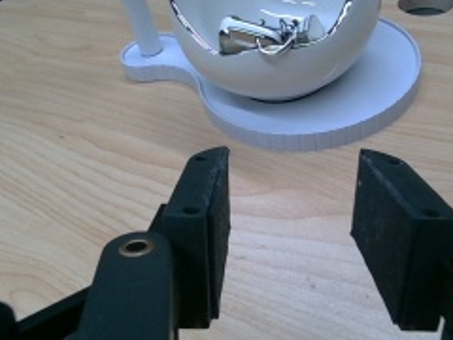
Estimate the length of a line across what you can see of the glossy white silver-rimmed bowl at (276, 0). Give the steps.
Real size ≈ 12.3 cm
Opposite edges: (172, 20), (376, 20)
Size in the image = 376 − 172 = 204 px
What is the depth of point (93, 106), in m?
0.347
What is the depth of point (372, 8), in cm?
24.1
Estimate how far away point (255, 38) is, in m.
0.228
